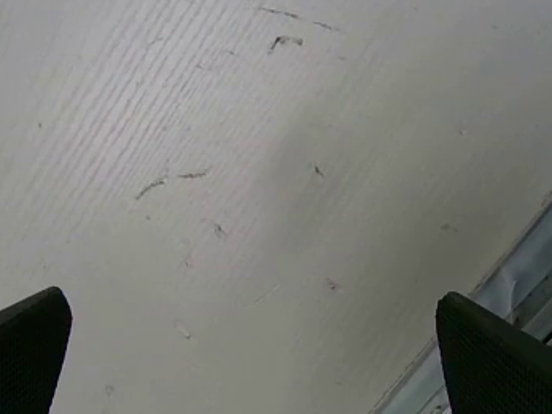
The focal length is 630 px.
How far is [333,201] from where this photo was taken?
0.264 metres

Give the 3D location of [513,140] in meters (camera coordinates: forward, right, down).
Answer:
(0.248, 0.094, -0.026)

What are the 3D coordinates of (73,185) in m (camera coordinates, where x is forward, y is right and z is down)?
(0.283, -0.092, -0.010)

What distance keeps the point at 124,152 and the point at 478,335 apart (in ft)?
0.643

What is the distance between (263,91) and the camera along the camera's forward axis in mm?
262

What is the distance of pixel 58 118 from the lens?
27.9 centimetres

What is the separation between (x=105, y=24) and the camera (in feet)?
0.880

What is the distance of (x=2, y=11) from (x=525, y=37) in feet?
0.720

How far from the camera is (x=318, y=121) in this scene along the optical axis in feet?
0.853

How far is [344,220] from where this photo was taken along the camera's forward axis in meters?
0.265

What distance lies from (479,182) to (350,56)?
73mm

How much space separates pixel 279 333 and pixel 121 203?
0.092 m

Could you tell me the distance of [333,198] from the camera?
264 mm

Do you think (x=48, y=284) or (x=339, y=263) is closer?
(x=339, y=263)

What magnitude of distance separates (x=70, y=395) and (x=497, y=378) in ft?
0.810

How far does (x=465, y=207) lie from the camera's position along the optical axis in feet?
0.838

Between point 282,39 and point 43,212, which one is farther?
point 43,212

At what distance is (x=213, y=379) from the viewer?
0.287 metres

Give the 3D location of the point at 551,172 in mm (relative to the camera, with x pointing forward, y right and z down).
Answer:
(248, 110, -14)

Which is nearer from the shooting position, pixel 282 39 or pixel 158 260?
pixel 282 39

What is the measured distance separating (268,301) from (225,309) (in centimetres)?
2.0
